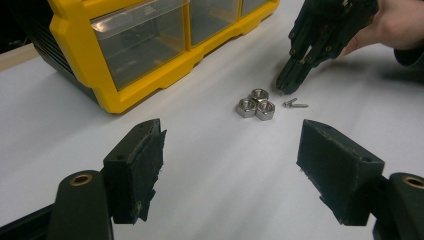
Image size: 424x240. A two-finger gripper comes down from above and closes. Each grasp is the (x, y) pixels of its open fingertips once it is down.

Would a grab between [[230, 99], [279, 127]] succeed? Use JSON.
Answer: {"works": true}

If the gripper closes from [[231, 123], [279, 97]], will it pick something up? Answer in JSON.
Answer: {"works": false, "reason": "slips"}

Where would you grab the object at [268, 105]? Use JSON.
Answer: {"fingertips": [[230, 101], [283, 114]]}

